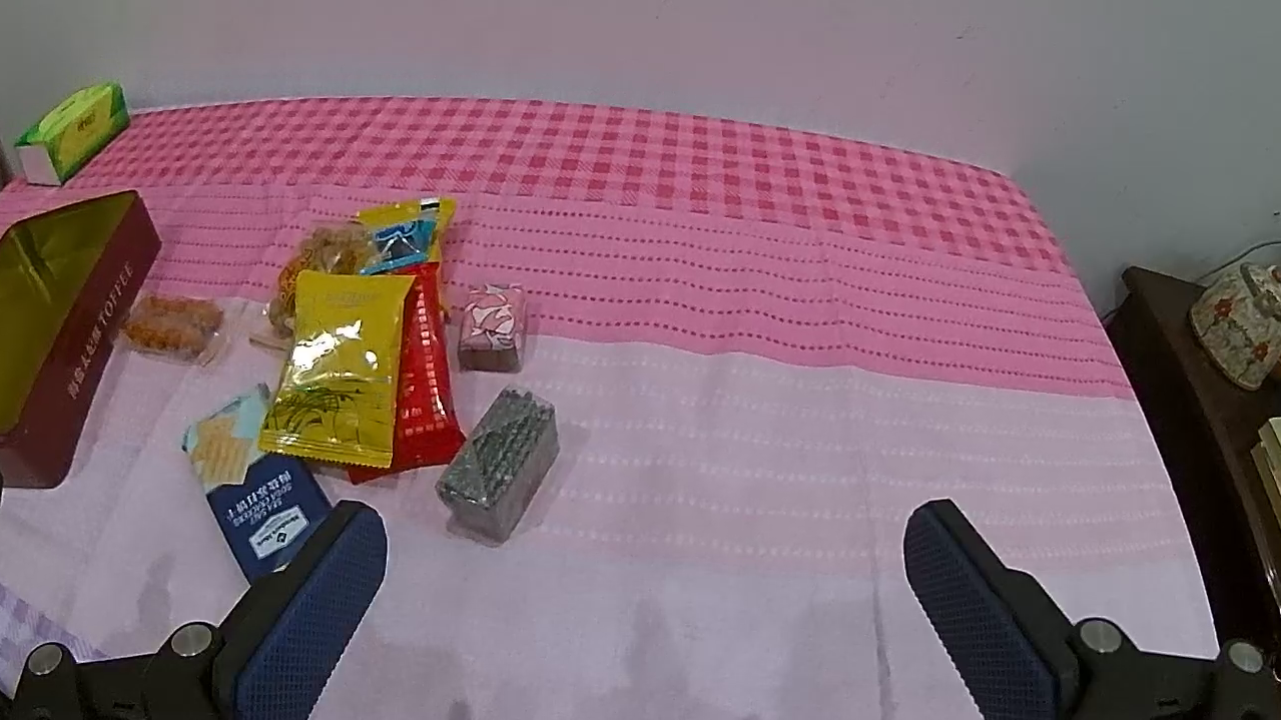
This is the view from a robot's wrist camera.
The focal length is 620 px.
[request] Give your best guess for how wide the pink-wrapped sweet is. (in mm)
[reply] 35 millimetres
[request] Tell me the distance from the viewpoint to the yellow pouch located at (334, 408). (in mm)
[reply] 265 millimetres
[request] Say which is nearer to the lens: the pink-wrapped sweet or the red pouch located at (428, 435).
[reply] the red pouch
